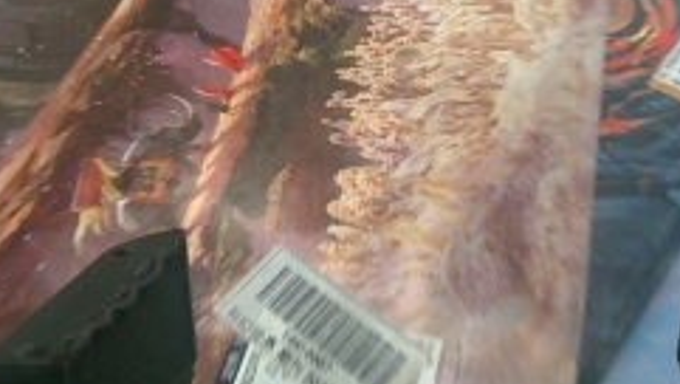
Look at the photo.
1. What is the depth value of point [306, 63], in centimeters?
16 centimeters or so.
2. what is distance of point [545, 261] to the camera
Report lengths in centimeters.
Its depth is about 13 centimeters.
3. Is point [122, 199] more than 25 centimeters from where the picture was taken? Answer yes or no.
no
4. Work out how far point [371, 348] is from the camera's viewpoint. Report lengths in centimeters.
The camera is 10 centimeters from point [371, 348].
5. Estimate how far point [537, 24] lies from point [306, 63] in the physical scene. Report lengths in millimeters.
Best guess: 64 millimeters.
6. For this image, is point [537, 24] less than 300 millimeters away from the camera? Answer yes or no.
yes
